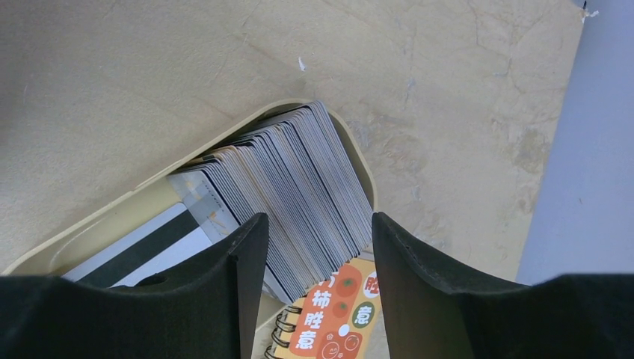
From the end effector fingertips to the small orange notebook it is 12 centimeters.
